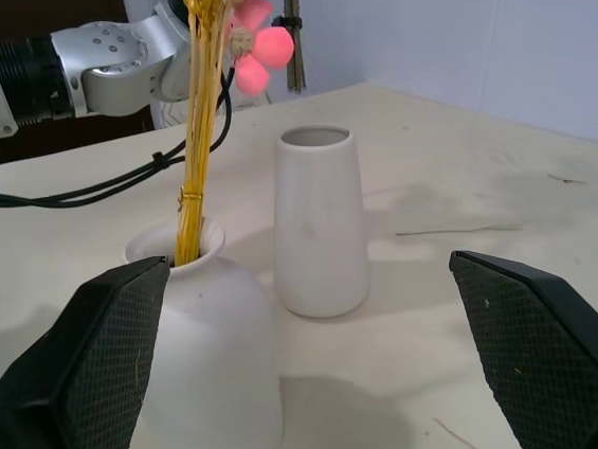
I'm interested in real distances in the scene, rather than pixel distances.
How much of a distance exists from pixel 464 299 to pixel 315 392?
189 millimetres

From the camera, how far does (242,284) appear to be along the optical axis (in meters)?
0.19

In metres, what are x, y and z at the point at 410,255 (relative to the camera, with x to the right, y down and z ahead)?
(0.101, 0.029, 0.387)

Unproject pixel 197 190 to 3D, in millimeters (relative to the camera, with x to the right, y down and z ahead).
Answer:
(-47, -16, 189)

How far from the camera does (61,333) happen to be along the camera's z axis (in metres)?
0.06

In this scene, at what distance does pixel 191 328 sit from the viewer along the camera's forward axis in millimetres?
172

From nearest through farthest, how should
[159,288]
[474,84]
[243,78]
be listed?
[159,288] → [243,78] → [474,84]

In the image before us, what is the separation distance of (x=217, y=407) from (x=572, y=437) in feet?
0.50

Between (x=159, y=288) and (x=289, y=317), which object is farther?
(x=289, y=317)

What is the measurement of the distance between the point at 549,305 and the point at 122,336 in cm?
7.4

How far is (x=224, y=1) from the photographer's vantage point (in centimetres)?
17.3

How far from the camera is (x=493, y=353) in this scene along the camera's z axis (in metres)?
0.09

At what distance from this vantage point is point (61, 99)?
0.28 m

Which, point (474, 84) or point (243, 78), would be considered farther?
point (474, 84)

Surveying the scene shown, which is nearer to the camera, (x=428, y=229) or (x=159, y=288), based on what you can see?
(x=159, y=288)

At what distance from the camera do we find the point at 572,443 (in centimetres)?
6.5

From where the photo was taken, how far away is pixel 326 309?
314mm

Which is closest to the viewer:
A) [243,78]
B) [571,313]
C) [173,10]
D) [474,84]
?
[571,313]

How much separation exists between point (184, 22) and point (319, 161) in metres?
0.15

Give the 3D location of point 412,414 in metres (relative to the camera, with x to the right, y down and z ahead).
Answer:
(0.067, 0.112, 0.247)

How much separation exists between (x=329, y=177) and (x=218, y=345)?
13.9 cm

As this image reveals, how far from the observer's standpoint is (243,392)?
190mm

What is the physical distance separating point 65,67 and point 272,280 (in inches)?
8.86
